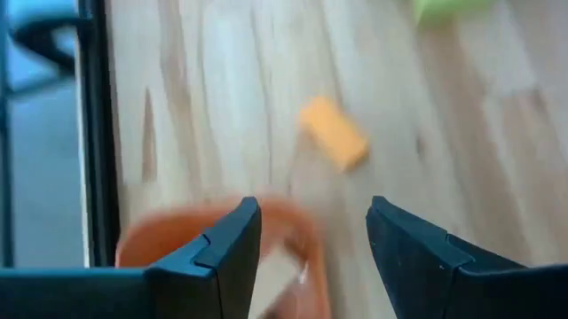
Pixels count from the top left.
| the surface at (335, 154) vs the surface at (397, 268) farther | The surface at (335, 154) |
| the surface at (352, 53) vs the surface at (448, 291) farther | The surface at (352, 53) |
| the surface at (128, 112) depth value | 314 mm |
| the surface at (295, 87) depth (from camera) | 279 mm |
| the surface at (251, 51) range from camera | 295 mm |
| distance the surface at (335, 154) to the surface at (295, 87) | 87 mm |
